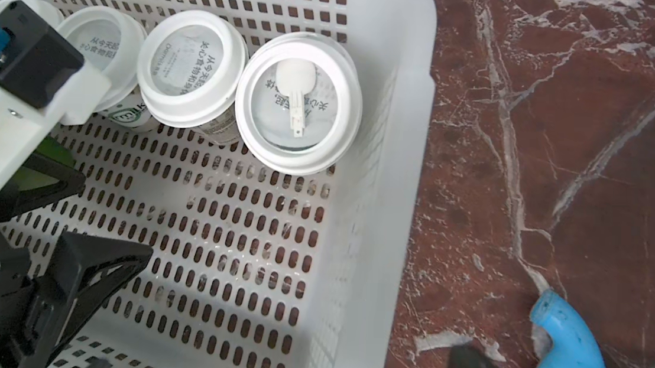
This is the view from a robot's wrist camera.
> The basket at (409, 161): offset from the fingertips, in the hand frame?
2 inches right / 0 inches up / 4 inches forward
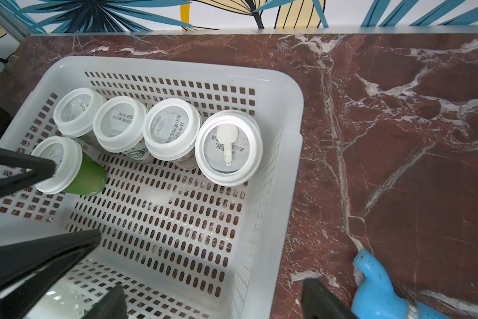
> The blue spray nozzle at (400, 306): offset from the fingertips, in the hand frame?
7 inches right / 4 inches down / 2 inches forward
